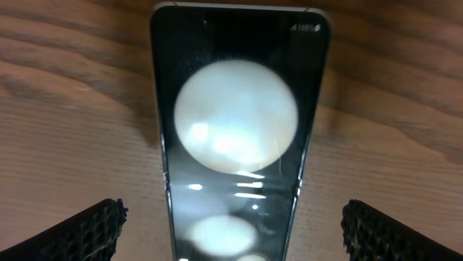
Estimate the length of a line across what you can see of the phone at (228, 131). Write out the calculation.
Real size ≈ 7.0 cm
Opposite edges: (160, 131), (309, 131)
Size in pixels = 309 - 160 = 149 px
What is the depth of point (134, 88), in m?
0.109
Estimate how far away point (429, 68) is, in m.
0.103
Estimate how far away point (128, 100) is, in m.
0.112
